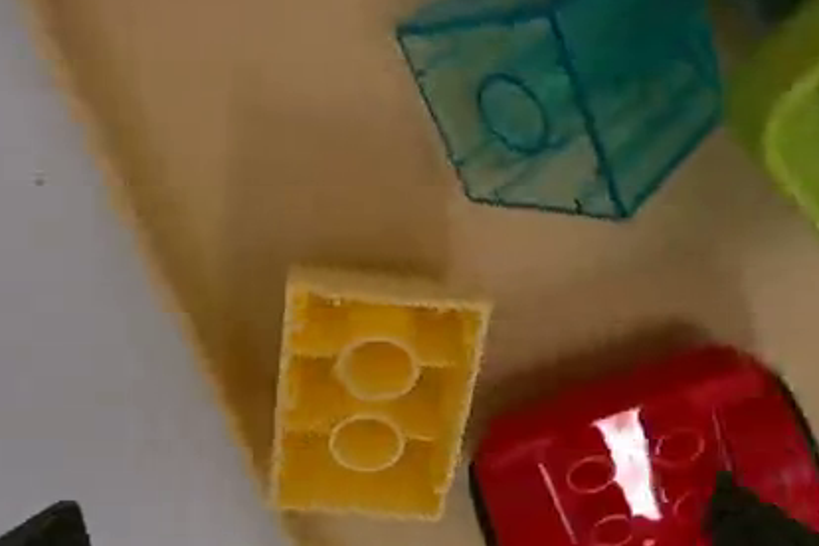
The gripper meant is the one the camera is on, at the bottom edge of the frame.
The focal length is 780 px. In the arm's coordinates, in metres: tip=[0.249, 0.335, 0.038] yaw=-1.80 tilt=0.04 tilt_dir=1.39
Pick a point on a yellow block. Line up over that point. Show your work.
Yellow block: pixel (382, 353)
Going straight down, the gripper lands at: (410, 358)
Offset right in the picture ≈ -0.005 m
Offset up in the picture ≈ 0.000 m
Picture right, in the arm's axes = (cos(yaw), sin(yaw)) = (cos(-1.80), sin(-1.80)) = (-0.227, -0.974)
Picture up, in the arm's axes = (-sin(yaw), cos(yaw)) = (0.974, -0.227)
Move = offset right × picture right + offset up × picture up = -0.005 × (-0.227, -0.974) + 0.000 × (0.974, -0.227) = (0.001, 0.005) m
Target = tip + move = (0.249, 0.335) + (0.001, 0.005) = (0.250, 0.340) m
Distance to move = √(0.001² + 0.005²) = 0.005 m
Lined up before the move (within 0.02 m)? 0.005 < 0.02, so yes
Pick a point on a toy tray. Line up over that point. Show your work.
Toy tray: pixel (214, 0)
Going straight down, the gripper lands at: (410, 358)
Offset right in the picture ≈ -0.031 m
Offset up in the picture ≈ 0.055 m
Picture right, in the arm's axes = (cos(yaw), sin(yaw)) = (cos(-1.80), sin(-1.80)) = (-0.227, -0.974)
Picture up, in the arm's axes = (-sin(yaw), cos(yaw)) = (0.974, -0.227)
Move = offset right × picture right + offset up × picture up = -0.031 × (-0.227, -0.974) + 0.055 × (0.974, -0.227) = (0.061, 0.018) m
Target = tip + move = (0.249, 0.335) + (0.061, 0.018) = (0.310, 0.353) m
Distance to move = √(0.061² + 0.018²) = 0.064 m
Lined up before the move (within 0.02 m)? 0.064 ≥ 0.02, so no
